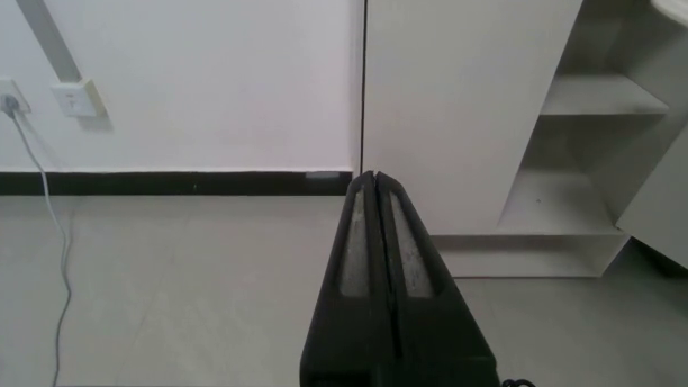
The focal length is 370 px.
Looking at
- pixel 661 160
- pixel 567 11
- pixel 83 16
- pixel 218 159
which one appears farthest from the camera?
pixel 218 159

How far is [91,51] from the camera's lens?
0.652m

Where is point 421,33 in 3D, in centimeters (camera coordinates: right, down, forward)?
(8.4, -17.6, 40.2)

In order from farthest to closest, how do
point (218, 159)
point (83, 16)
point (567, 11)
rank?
1. point (218, 159)
2. point (83, 16)
3. point (567, 11)

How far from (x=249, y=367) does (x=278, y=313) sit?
0.102m

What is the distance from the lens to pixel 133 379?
22.16 inches

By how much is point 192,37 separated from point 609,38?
72.7cm

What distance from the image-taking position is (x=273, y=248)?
0.751m

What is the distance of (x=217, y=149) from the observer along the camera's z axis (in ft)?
2.571

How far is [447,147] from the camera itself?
502 mm

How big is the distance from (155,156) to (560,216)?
0.818 metres

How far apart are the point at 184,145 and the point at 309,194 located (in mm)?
290

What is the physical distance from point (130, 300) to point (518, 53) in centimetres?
74.0

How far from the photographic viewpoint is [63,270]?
0.708 metres

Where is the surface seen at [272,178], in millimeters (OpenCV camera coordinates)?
(-164, -34, 824)

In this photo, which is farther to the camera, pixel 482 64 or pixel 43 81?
pixel 43 81

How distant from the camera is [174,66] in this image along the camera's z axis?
2.205ft

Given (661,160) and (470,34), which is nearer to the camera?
(470,34)

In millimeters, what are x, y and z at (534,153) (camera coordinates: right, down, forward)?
(393, -82, 750)

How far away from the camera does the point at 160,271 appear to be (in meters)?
0.707

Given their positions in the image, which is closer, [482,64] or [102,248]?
[482,64]

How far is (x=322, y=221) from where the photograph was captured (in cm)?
80.1

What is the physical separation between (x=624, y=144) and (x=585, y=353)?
0.360 m
